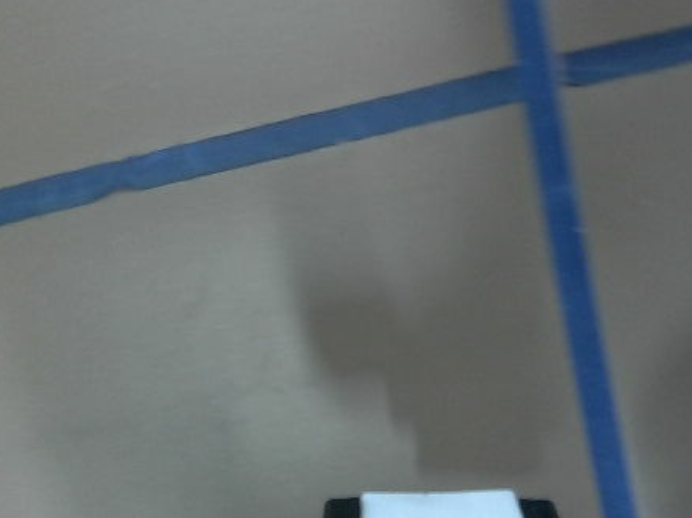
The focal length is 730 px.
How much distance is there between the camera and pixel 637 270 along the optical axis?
0.202 meters

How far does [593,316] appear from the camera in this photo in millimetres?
204

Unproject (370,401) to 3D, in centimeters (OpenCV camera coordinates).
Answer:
(0.7, 4.1, 21.1)

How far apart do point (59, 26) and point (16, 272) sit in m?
0.071

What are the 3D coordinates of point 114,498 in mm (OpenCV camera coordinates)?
(-68, 71, 220)

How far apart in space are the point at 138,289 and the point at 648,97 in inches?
6.03

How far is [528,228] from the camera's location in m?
0.203

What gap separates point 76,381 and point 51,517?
4.3 centimetres

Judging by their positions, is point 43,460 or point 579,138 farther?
point 43,460

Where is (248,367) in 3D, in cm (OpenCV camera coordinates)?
(-2.8, 3.1, 21.3)

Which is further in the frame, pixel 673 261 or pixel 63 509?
pixel 63 509

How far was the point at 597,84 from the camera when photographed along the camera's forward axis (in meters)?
0.199

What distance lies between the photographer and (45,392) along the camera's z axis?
0.719 feet

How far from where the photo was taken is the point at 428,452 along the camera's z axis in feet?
0.691

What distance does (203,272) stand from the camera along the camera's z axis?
212 mm

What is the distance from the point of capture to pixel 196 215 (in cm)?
21.1

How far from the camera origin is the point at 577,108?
200mm

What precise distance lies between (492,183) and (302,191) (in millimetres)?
53

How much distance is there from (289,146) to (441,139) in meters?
0.042

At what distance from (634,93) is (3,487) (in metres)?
0.215
